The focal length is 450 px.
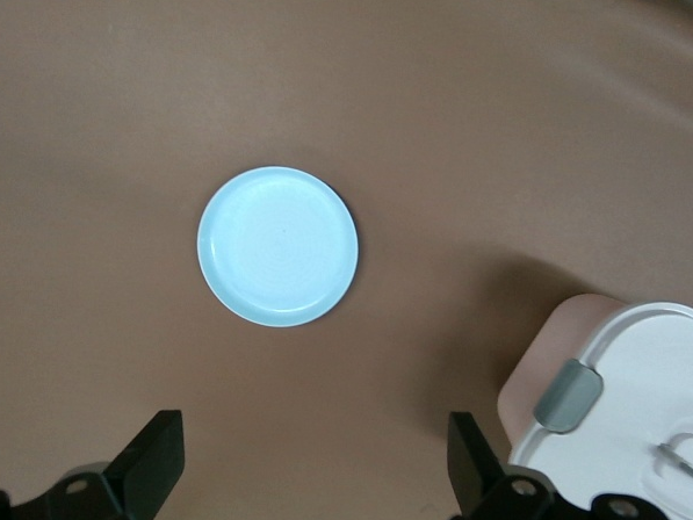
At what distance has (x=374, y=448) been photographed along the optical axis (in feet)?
1.886

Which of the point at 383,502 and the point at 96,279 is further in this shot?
the point at 383,502

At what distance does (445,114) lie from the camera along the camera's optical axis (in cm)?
50.4

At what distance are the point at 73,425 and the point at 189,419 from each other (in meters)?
0.158

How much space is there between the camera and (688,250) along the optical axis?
52.0 centimetres

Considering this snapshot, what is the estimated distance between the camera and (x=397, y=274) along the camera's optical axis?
1.759 ft

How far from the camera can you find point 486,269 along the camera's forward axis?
53.1cm

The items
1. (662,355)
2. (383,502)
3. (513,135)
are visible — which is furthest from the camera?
(383,502)

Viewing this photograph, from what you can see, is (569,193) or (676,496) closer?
(676,496)

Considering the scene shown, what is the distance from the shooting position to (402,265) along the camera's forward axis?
534mm

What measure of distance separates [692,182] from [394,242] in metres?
0.342

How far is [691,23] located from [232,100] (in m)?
0.499

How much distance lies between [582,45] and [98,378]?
698mm

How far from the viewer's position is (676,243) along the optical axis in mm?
519

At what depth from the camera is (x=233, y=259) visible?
1.757ft

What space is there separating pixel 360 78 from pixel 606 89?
0.270 m

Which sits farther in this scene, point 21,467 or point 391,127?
point 21,467

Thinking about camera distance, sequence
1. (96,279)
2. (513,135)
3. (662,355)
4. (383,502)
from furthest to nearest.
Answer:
1. (383,502)
2. (96,279)
3. (513,135)
4. (662,355)

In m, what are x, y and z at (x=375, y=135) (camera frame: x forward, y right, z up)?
(0.510, 0.033, 0.141)

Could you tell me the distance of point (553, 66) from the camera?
1.614 feet

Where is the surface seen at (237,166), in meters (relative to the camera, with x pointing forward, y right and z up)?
(0.521, -0.126, 0.108)

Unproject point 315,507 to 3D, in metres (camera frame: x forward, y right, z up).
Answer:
(0.593, -0.042, -0.331)

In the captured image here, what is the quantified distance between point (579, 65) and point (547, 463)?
1.353 ft
